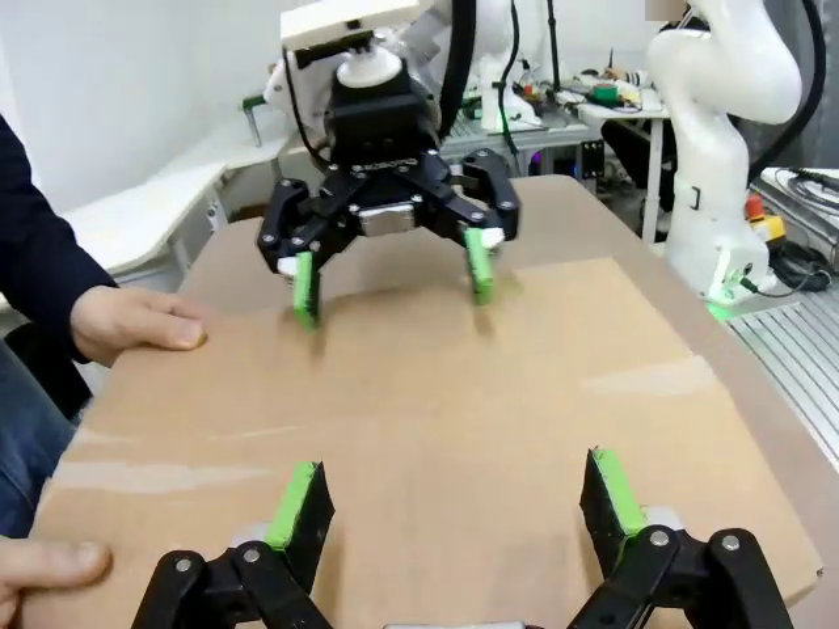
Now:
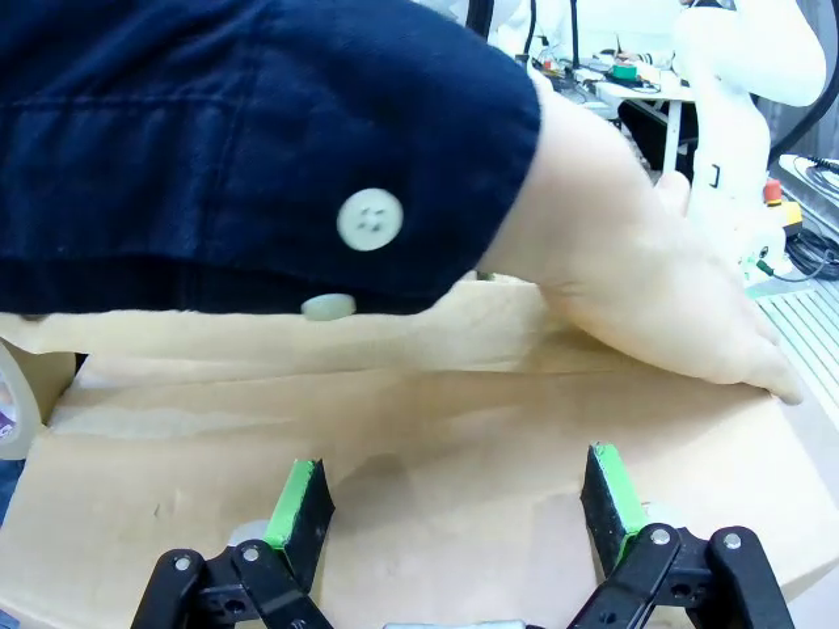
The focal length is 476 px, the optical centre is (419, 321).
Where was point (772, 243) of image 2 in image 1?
[756, 259]
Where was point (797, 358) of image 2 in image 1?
[784, 373]
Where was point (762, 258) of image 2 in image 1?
[745, 276]
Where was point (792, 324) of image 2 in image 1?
[778, 339]
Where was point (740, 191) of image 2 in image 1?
[720, 212]
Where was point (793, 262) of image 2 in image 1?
[778, 276]
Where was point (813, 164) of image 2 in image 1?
[794, 175]
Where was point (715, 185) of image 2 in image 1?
[695, 207]
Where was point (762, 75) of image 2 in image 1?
[737, 95]
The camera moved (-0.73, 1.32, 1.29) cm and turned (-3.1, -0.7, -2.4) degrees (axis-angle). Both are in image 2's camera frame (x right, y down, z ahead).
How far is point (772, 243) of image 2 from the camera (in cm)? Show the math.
In image 1: (756, 259)
Lens distortion: too large to triangulate
Depth ~ 58.3 cm
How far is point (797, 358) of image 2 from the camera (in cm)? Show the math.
In image 1: (784, 373)
Lens distortion: too large to triangulate
Depth ~ 47.6 cm
